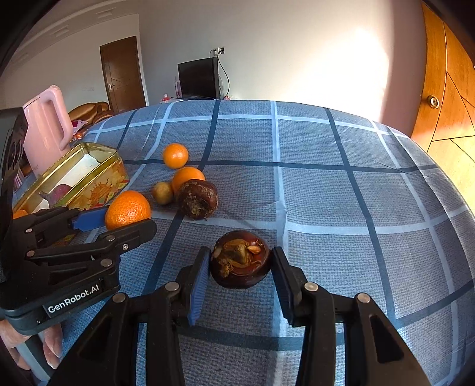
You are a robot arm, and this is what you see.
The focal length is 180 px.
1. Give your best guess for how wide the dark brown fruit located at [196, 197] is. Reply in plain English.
For the dark brown fruit located at [196, 197], the width is 3.9 cm.
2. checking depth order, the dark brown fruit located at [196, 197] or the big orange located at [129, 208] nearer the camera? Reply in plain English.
Of the dark brown fruit located at [196, 197] and the big orange located at [129, 208], the camera is closer to the big orange.
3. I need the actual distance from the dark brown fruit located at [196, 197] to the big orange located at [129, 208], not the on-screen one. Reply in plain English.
The 3D distance between the dark brown fruit located at [196, 197] and the big orange located at [129, 208] comes to 6.1 cm.
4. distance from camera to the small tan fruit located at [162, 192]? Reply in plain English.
In this image, the depth of the small tan fruit located at [162, 192] is roughly 18.3 cm.
